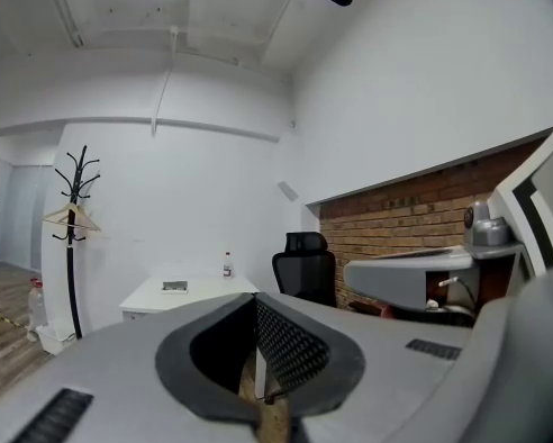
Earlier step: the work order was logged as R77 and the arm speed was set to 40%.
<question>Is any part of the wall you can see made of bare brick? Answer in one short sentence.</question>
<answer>Yes, the lower part of the wall on the right is bare brick.</answer>
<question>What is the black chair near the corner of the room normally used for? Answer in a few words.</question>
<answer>Sitting on</answer>
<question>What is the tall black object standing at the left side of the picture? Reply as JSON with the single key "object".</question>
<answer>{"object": "coat stand"}</answer>
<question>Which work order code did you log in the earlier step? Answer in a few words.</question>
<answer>Work order R77</answer>
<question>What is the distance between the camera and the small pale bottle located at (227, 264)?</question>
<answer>Its depth is about 1.34 meters.</answer>
